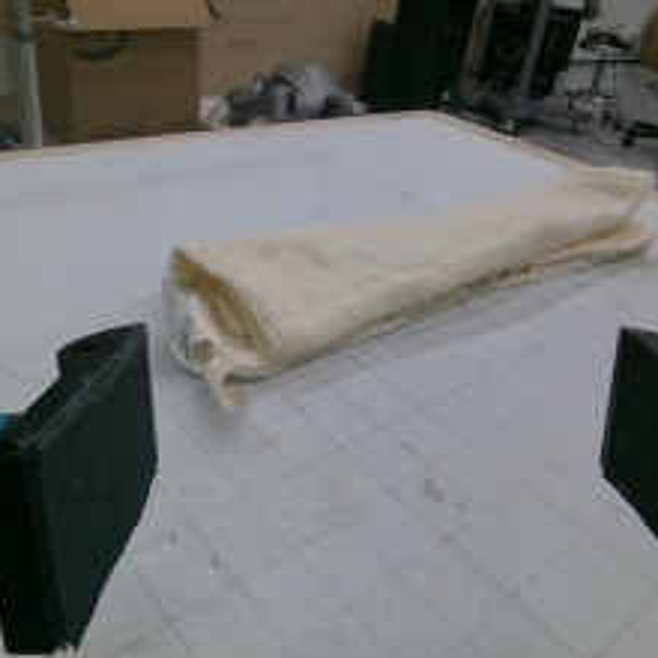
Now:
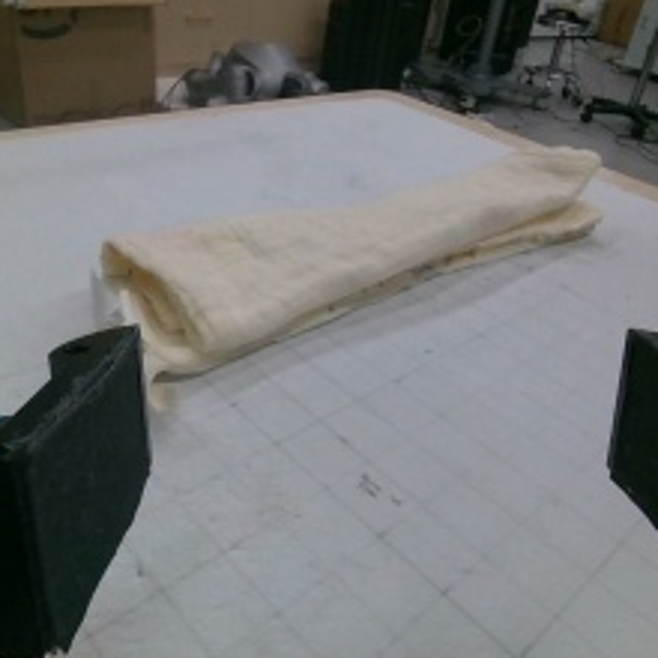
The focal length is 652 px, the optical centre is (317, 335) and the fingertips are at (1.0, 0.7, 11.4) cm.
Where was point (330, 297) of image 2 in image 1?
[391, 308]
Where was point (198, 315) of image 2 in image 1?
[266, 321]
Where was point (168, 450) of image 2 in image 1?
[238, 449]
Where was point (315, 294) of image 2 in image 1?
[377, 304]
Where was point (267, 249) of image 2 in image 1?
[329, 260]
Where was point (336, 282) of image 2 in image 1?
[397, 293]
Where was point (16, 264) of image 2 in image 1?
[86, 270]
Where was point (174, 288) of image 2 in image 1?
[242, 295]
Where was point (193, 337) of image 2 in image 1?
[260, 342]
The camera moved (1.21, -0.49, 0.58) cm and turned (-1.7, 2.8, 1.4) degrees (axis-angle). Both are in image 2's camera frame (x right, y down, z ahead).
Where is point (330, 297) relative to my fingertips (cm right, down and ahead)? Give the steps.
In image 1: (391, 308)
Lens distortion: small
Without the rotation = (391, 308) rotated by (1.7, -2.8, -1.4) degrees = (358, 287)
Shift in x = 358 - 330 = 28 px
Pixels from centre = 358 - 317 = 41 px
Depth = (focal length * move right - pixels from centre * move ahead) / shift = (652 * 1.21 - 41 * 0.58) / 28 = (788.92 - 23.78) / 28 = 765.14 / 28 = 27.3 cm
Right of the camera = (x - centre x) * depth / focal length = (330 - 317) * 27.3 / 652 = 0.5 cm
Down from the camera = (y - centre y) * depth / focal length = (297 - 335) * 27.3 / 652 = -1.6 cm
Offset = (right, down, depth) - fingertips = (0.5, -1.6, 27.3) - (1.0, 0.7, 11.4) = (-0.5, -2.3, 15.9) cm
Between the fingers? no
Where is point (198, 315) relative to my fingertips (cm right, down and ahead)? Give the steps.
In image 1: (266, 321)
Lens distortion: small
Without the rotation = (266, 321) rotated by (1.7, -2.8, -1.4) degrees = (233, 303)
Shift in x = 233 - 198 = 35 px
Pixels from centre = 233 - 317 = -84 px
Depth = (focal length * move right - pixels from centre * move ahead) / shift = (652 * 1.21 - (-84) * 0.58) / 35 = (788.92 - (-48.72)) / 35 = 837.64 / 35 = 23.9 cm
Right of the camera = (x - centre x) * depth / focal length = (198 - 317) * 23.9 / 652 = -4.4 cm
Down from the camera = (y - centre y) * depth / focal length = (315 - 335) * 23.9 / 652 = -0.7 cm
Offset = (right, down, depth) - fingertips = (-4.4, -0.7, 23.9) - (1.0, 0.7, 11.4) = (-5.4, -1.4, 12.5) cm
Between the fingers? no
